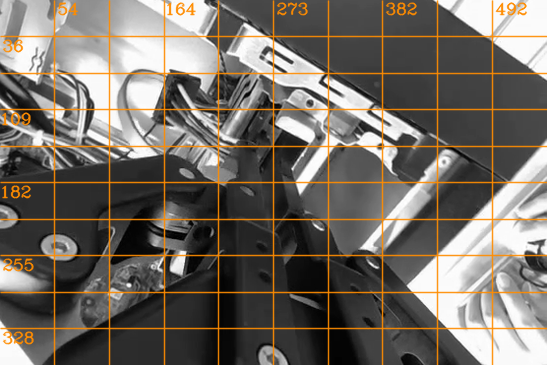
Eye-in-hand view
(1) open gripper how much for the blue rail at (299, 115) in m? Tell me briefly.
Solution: I'd estimate 0.010 metres.
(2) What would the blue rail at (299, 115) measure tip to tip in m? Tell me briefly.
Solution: About 0.018 metres.
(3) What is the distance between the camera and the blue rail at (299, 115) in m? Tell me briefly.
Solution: It's roughly 0.158 metres from the lens.
